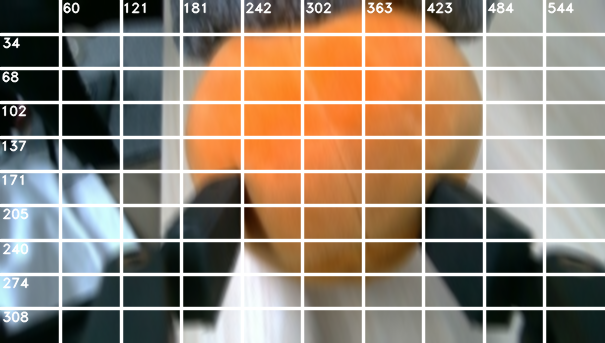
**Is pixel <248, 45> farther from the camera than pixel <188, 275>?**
yep

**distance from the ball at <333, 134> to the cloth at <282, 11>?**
about 4cm

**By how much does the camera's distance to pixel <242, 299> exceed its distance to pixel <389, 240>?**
about 8cm

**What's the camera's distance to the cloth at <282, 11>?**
about 9cm

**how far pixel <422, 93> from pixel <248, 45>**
about 6cm

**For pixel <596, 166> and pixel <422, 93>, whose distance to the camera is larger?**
pixel <596, 166>

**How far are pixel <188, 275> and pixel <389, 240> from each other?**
about 5cm

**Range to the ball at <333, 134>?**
about 8cm

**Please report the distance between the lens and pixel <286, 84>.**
about 10cm

